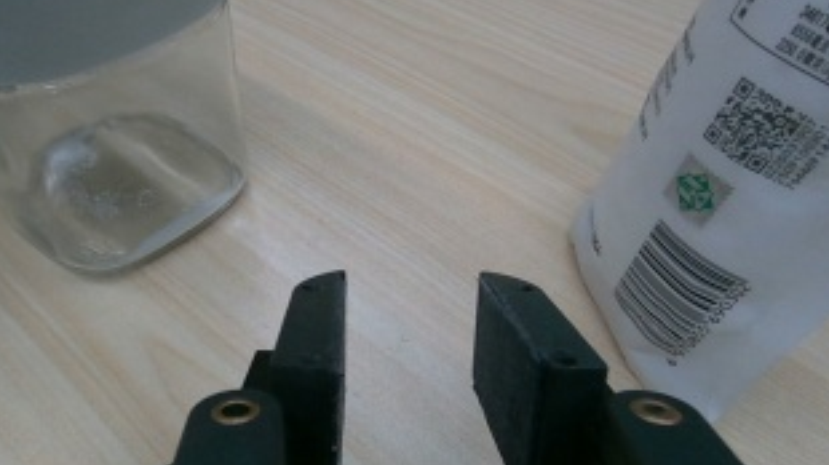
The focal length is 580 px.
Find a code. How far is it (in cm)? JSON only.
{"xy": [763, 132], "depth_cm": 11.2}
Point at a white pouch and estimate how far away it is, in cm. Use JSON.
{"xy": [755, 209], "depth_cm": 12.1}
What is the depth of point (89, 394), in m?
0.151
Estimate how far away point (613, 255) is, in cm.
16.2
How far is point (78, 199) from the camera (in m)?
0.156
